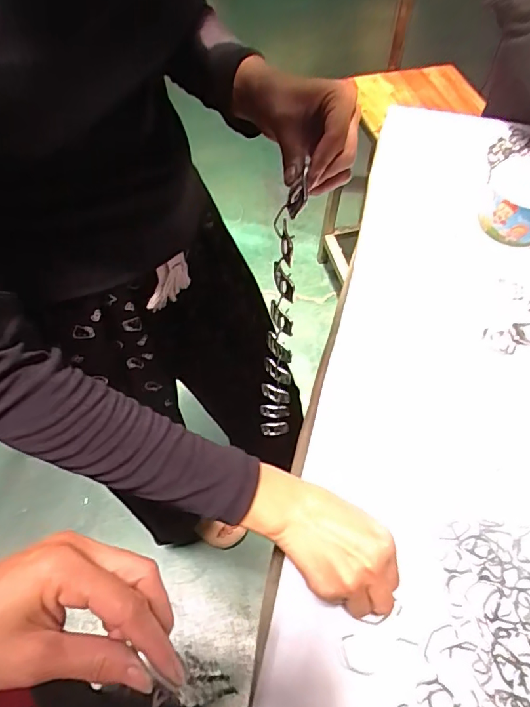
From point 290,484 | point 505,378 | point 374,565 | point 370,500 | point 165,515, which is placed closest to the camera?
point 374,565

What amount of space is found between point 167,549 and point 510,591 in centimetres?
91.6

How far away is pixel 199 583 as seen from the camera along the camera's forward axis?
3.629 ft

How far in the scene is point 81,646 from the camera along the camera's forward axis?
9.09 inches

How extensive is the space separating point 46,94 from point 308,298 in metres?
1.34

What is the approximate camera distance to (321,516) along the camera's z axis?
1.167 feet

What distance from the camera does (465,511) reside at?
43.1 centimetres

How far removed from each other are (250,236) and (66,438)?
1.55m

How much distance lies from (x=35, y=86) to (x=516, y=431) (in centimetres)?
49.4

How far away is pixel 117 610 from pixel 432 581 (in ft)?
0.92

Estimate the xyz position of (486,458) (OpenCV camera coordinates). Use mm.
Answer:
(214, 101, 462)

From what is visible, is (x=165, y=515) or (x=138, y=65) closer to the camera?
(x=138, y=65)

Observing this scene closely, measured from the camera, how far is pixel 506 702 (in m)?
0.35

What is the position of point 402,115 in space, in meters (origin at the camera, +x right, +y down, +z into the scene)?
(0.225, -0.390, 0.781)

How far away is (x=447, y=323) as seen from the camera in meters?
0.55

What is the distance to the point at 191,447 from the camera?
1.125 feet

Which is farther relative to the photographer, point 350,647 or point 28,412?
point 350,647

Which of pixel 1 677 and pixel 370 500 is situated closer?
pixel 1 677

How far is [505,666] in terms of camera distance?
14.44 inches

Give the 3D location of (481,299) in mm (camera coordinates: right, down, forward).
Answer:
(254, -64, 562)

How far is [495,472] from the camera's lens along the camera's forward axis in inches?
17.86

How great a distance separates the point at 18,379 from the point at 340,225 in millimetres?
1424

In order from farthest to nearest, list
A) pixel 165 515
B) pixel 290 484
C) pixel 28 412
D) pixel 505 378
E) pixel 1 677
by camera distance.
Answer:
pixel 165 515
pixel 505 378
pixel 290 484
pixel 28 412
pixel 1 677
